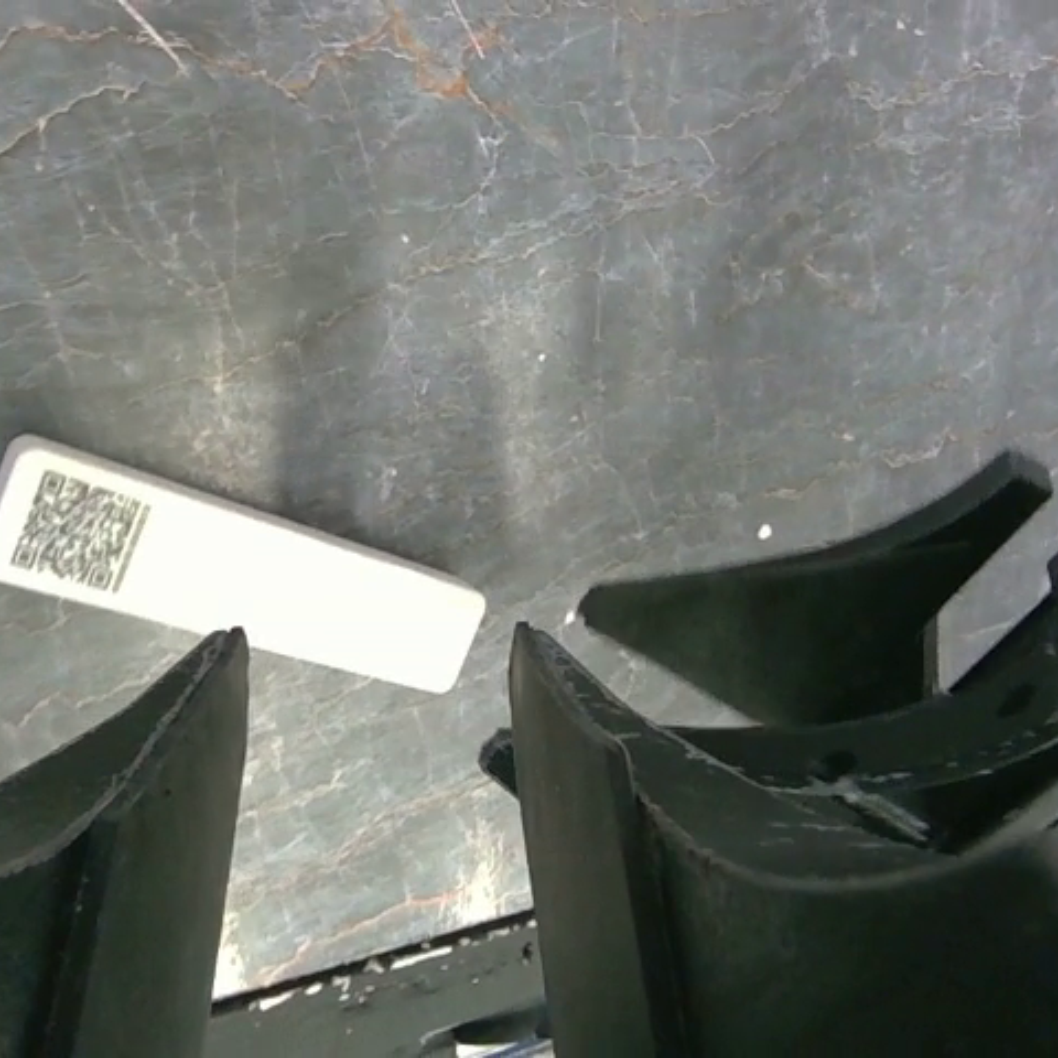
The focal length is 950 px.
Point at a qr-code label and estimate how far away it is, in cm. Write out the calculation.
Position in the image: (82, 530)
Opposite edges: (27, 516), (130, 550)
Size in the image = √((130 − 27)² + (550 − 516)²) = 108 px
Real size ≈ 2.6 cm
Depth = focal length × real size ÷ size in the image = 950 × 2.6 ÷ 108 = 22.9 cm
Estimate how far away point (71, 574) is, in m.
0.241
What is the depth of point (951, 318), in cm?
40.2
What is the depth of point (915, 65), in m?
0.355
